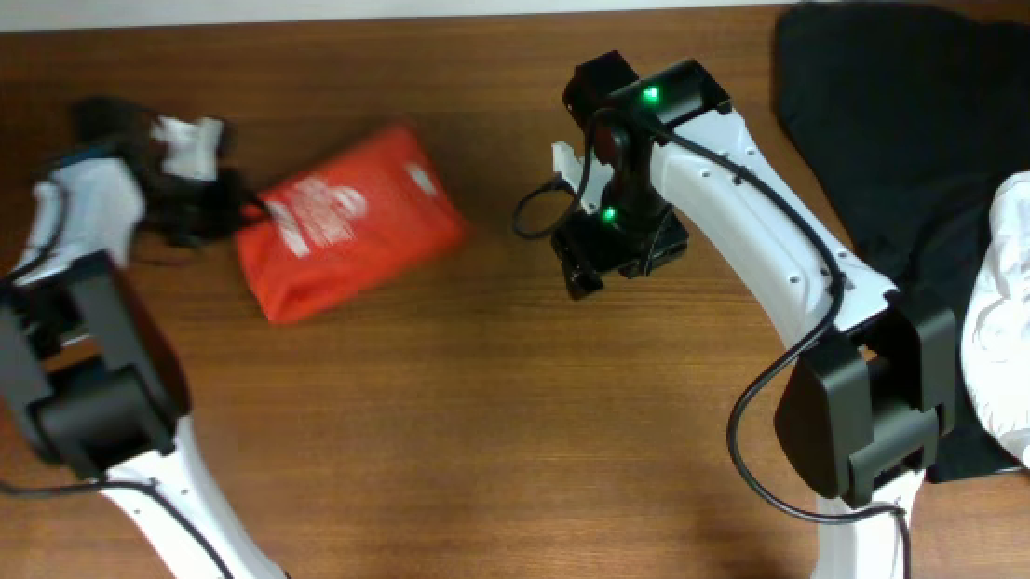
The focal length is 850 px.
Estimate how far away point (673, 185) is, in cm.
58.2
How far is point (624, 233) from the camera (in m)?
0.713
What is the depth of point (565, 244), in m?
0.754
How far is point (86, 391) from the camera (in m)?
0.552
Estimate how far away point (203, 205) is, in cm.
85.8
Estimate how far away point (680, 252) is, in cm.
77.3
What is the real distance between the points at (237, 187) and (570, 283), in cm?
36.4
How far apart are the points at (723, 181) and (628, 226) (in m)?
0.162
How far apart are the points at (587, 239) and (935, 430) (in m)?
0.319
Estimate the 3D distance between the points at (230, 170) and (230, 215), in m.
0.046
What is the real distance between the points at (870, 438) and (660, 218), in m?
0.265
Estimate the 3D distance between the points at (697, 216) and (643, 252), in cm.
15.9
